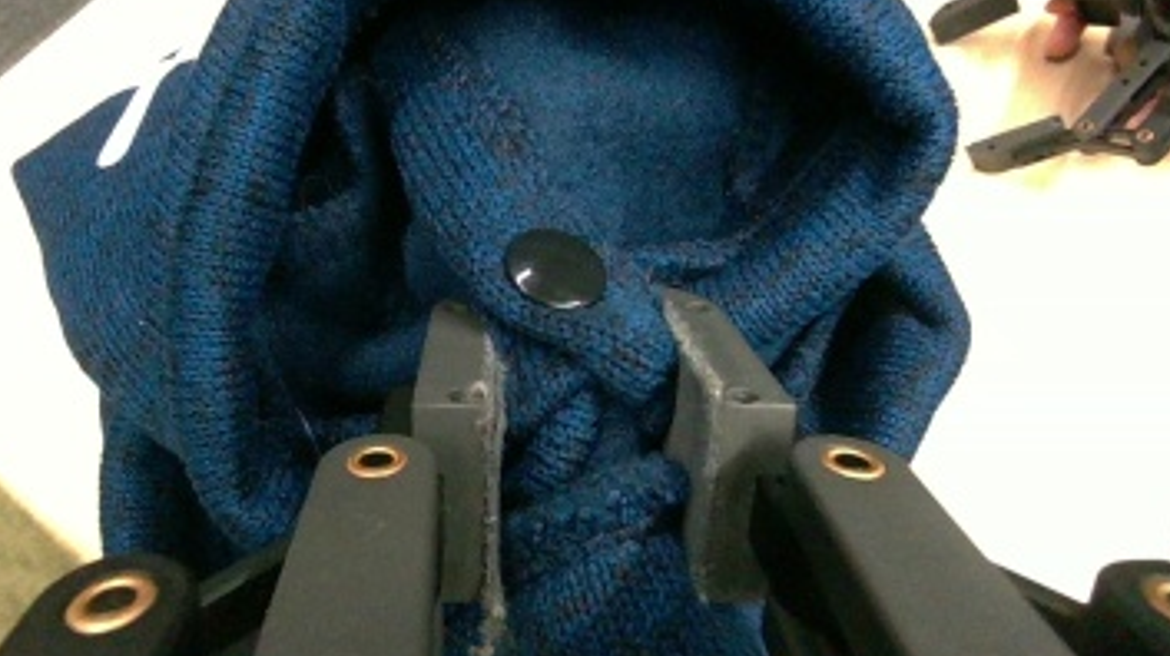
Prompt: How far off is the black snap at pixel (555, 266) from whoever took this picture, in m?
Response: Roughly 0.091 m

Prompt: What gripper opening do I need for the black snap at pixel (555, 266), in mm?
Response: Roughly 13 mm

